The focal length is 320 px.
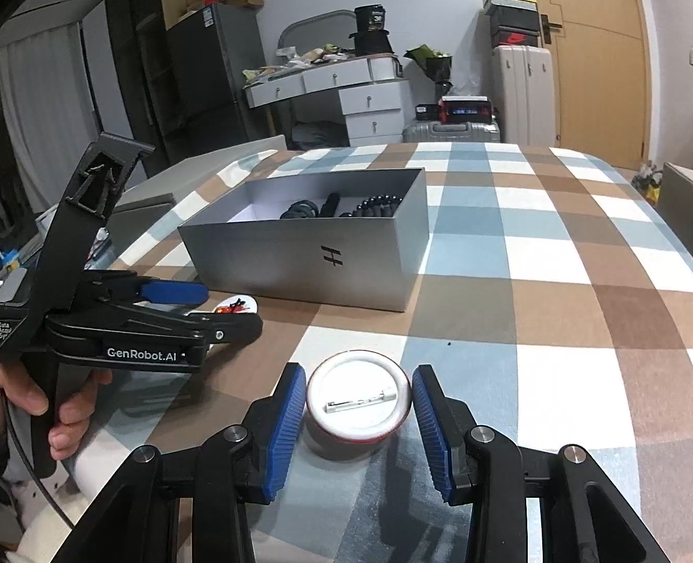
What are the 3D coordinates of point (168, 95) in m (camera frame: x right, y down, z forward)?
(-1.421, -1.469, 1.908)

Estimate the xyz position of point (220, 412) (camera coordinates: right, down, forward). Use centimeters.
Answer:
(-7.1, 7.2, 15.7)

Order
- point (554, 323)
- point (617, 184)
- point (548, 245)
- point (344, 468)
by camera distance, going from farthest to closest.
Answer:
1. point (617, 184)
2. point (548, 245)
3. point (554, 323)
4. point (344, 468)

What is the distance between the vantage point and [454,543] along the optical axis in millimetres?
84

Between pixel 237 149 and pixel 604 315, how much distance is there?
77.8 cm

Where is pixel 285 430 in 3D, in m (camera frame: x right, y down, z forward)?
(-0.018, 0.044, 0.085)

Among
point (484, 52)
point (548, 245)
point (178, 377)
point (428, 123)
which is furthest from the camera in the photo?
point (484, 52)

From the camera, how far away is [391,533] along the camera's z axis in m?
0.093

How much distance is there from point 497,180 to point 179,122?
2521mm

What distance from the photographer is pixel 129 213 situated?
1.863 ft

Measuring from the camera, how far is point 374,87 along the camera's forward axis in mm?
1492

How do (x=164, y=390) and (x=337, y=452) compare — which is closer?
(x=337, y=452)

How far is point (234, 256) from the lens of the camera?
0.225 meters

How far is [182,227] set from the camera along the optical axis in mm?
230

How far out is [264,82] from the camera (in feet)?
5.398

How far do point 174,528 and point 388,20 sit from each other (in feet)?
7.630

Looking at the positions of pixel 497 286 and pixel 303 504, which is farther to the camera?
pixel 497 286

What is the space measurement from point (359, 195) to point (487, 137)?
1.304 meters

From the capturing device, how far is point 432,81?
1669 mm

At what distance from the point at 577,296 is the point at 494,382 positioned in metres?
0.096

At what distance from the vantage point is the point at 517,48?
1.070 metres

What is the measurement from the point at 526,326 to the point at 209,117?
2299 millimetres

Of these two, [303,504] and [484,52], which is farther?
[484,52]
